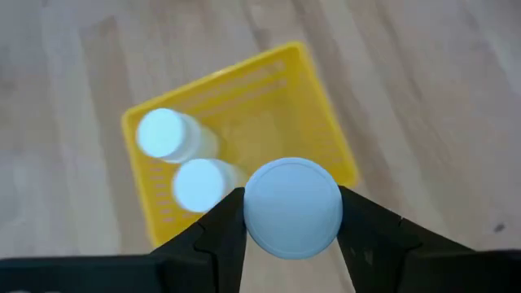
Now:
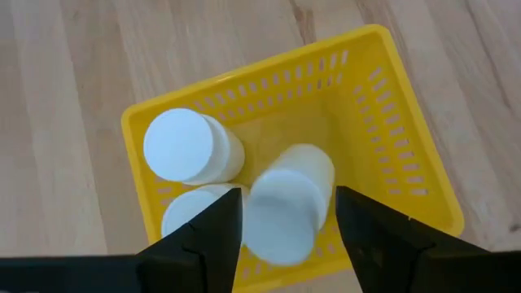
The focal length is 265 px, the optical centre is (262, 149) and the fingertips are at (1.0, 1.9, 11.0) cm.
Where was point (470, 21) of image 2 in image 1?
[387, 36]
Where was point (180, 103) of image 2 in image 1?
[162, 105]
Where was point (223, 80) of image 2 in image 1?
[191, 87]
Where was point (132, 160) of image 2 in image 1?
[130, 147]
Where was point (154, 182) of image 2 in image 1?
[147, 163]
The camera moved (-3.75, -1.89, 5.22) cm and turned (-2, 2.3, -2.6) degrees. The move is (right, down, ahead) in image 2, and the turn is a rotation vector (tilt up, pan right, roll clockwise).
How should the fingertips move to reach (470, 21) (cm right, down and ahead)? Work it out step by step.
In image 1: (387, 36)
Lens distortion: small
Without the rotation = (387, 36) rotated by (2, -2.3, 2.6) degrees = (381, 33)
Disparity in x = 381 - 470 = -89 px
Pixels from centre = 381 - 262 = 119 px
Depth = (focal length * move right - pixels from centre * move ahead) / disparity = (265 * (-3.75) - 119 * 5.22) / (-89) = (-993.75 - 621.18) / (-89) = -1614.93 / (-89) = 18.1 cm
Right of the camera: about 14.4 cm
Down from the camera: about -8.9 cm
Offset = (right, down, depth) - fingertips = (14.4, -8.9, 18.1) - (1.0, 1.9, 11.0) = (13.4, -10.8, 7.1) cm
Between the fingers? no
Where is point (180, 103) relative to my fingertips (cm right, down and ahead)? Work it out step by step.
In image 1: (162, 105)
Lens distortion: small
Without the rotation = (162, 105) rotated by (2, -2.3, 2.6) degrees = (151, 90)
Disparity in x = 151 - 180 = -29 px
Pixels from centre = 151 - 262 = -111 px
Depth = (focal length * move right - pixels from centre * move ahead) / disparity = (265 * (-3.75) - (-111) * 5.22) / (-29) = (-993.75 - (-579.42)) / (-29) = -414.33 / (-29) = 14.3 cm
Right of the camera = (x - centre x) * depth / focal length = (180 - 262) * 14.3 / 265 = -4.4 cm
Down from the camera = (y - centre y) * depth / focal length = (103 - 149) * 14.3 / 265 = -2.5 cm
Offset = (right, down, depth) - fingertips = (-4.4, -2.5, 14.3) - (1.0, 1.9, 11.0) = (-5.4, -4.4, 3.3) cm
Between the fingers? no
